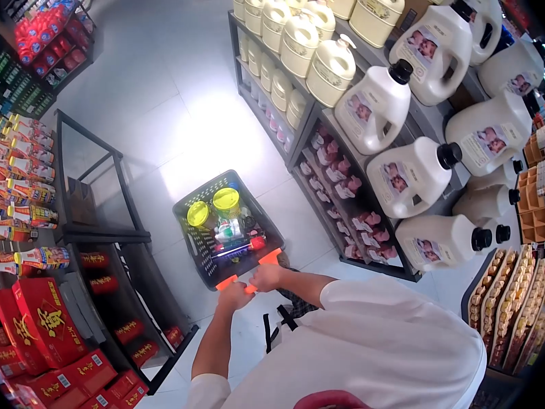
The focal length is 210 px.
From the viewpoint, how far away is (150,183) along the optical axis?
58.31 inches

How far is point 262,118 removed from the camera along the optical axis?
1.48m

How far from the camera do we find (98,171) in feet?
4.46

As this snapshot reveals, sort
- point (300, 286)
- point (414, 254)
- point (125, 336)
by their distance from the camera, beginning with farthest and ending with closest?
1. point (125, 336)
2. point (414, 254)
3. point (300, 286)

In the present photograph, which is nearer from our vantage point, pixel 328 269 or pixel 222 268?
pixel 222 268

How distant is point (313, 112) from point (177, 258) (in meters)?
1.30

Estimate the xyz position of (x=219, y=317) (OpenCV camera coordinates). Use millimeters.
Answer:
(-129, 289, 467)

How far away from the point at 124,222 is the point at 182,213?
71.1cm

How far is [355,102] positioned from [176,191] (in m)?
1.37

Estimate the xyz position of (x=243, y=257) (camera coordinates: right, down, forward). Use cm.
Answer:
(-15.1, 27.6, 107.2)

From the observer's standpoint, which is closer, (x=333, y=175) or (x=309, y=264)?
(x=333, y=175)

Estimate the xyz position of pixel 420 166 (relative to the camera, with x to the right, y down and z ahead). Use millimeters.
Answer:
(363, -86, 414)

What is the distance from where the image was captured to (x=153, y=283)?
3.871 feet

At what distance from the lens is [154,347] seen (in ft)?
2.60

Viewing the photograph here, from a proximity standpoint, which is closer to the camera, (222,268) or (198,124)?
(222,268)

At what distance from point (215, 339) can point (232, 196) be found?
759mm

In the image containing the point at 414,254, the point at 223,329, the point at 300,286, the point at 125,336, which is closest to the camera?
the point at 223,329

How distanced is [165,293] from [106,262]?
0.54m

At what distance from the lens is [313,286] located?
470mm

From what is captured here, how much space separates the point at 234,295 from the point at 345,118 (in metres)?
0.66

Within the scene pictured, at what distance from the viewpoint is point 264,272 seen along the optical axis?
1.974 ft

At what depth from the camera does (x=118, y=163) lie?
1.35 m

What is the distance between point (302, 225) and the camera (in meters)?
1.49
